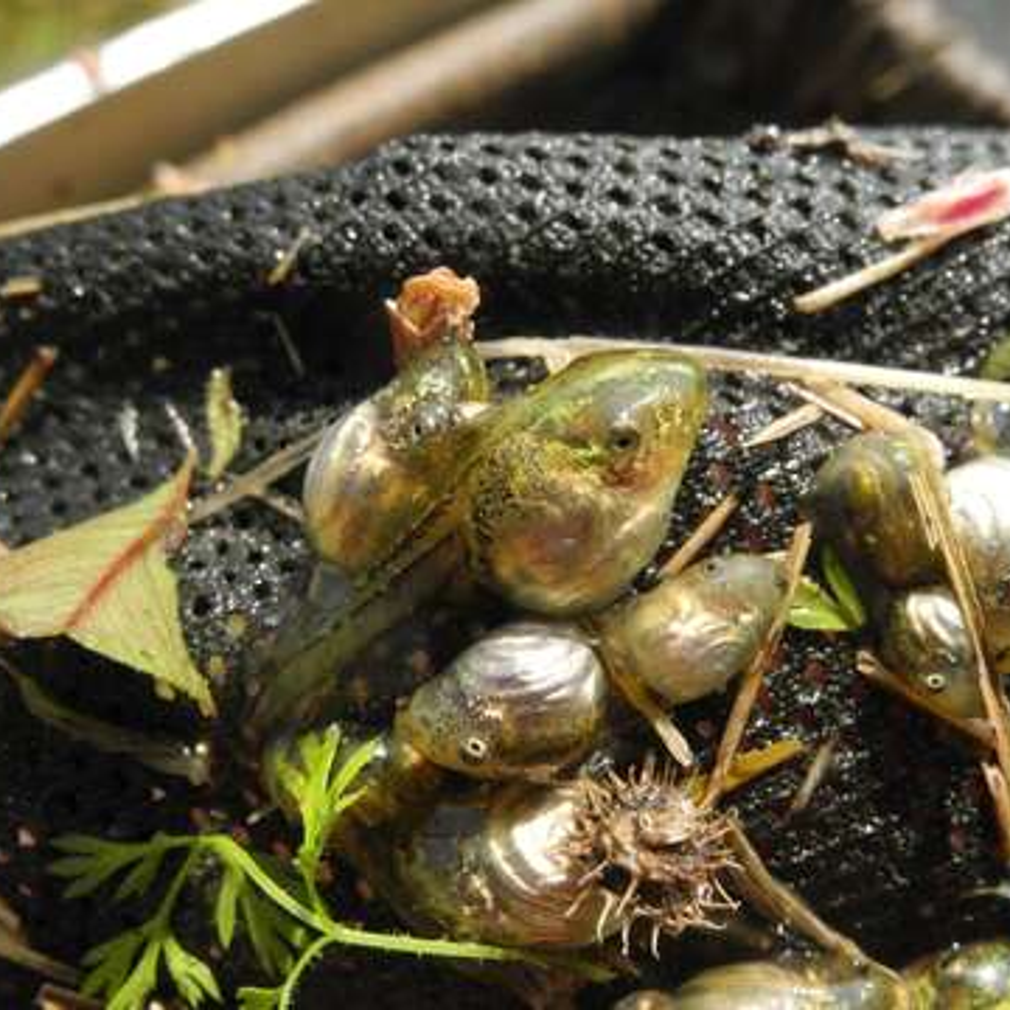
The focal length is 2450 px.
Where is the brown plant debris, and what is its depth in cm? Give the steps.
Pixel: (652, 854)
Endpoints: (596, 778), (702, 927)
Size in pixels = sqrt((702 - 596)**2 + (927 - 778)**2) = 183 px
Physical size ~ 1.0 cm
Depth = focal length * physical size / size in pixels = 2450 * 1.0 / 183 = 13.4 cm
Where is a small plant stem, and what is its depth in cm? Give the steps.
Pixel: (758, 669)
Endpoints: (708, 806), (809, 523)
Size in pixels = sqrt((809 - 708)**2 + (806 - 523)**2) = 300 px
Physical size ~ 1.8 cm
Depth = focal length * physical size / size in pixels = 2450 * 1.8 / 300 = 14.7 cm
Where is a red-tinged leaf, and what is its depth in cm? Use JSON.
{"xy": [955, 206], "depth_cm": 16.3}
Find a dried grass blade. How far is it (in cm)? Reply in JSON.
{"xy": [991, 691], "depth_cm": 14.8}
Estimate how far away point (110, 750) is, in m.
0.153
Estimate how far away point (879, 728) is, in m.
0.151
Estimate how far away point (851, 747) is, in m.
0.151
